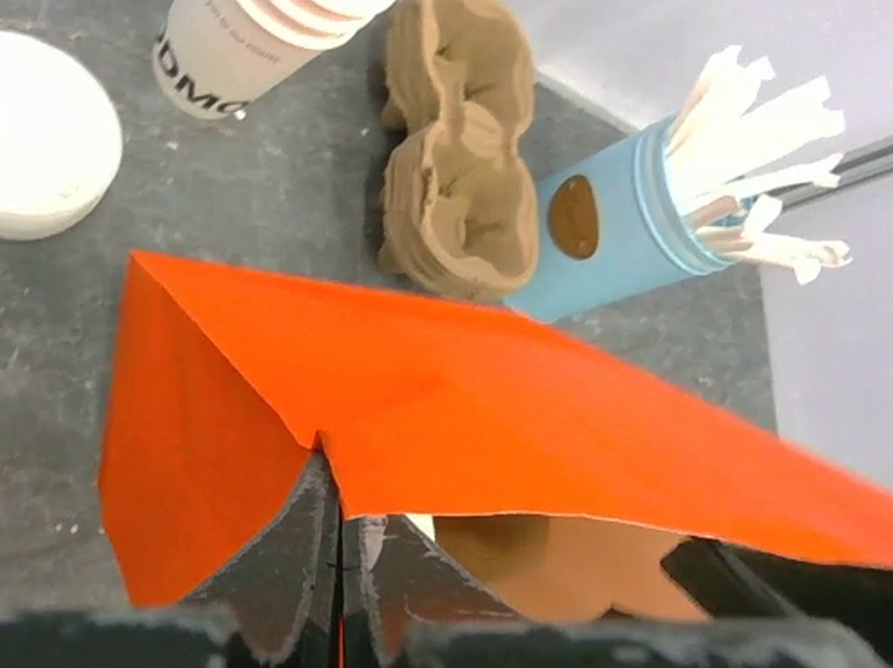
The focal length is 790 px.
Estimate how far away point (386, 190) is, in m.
0.49
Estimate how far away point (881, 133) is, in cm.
78.1
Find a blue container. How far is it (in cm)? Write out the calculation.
Pixel: (652, 256)
Edge pixels: (569, 167), (623, 296)
Apparent size = √((623 − 569)² + (296 − 167)²) = 140 px
Actual size ≈ 9.5 cm
Depth = focal length × actual size ÷ apparent size = 790 × 9.5 ÷ 140 = 53.6 cm
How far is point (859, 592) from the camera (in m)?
0.17
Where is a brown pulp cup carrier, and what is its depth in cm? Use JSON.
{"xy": [460, 196], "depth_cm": 54.0}
